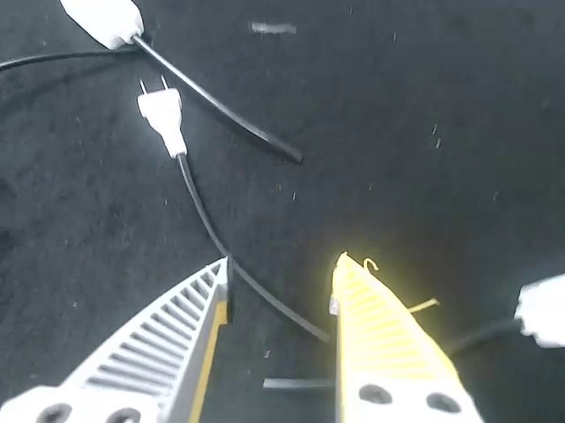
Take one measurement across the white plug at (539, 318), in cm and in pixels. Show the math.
Physical size ≈ 3.2 cm
Endpoints: (539, 281), (539, 345)
Size in the image = 345 − 281 = 64 px
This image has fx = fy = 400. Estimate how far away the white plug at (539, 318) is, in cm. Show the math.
Distance = focal length × physical size / size in the image = 400 × 3.2 / 64 = 20.0 cm
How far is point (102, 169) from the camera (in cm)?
21.7
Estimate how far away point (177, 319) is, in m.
0.09
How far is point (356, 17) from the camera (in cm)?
28.3
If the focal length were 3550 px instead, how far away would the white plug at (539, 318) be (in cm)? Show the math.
Distance = focal length × physical size / size in the image = 3550 × 3.2 / 64 = 177.5 cm
